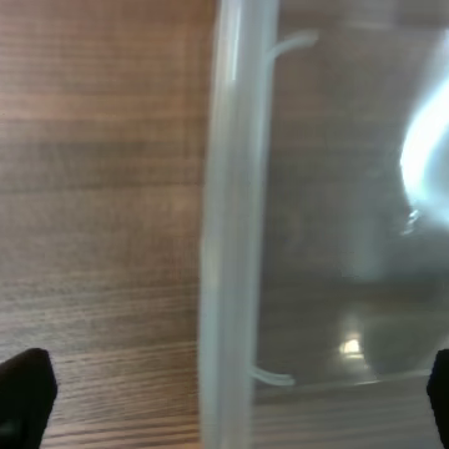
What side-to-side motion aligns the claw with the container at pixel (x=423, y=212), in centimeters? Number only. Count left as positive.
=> -8.0
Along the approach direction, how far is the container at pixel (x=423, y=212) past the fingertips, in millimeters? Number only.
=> 92
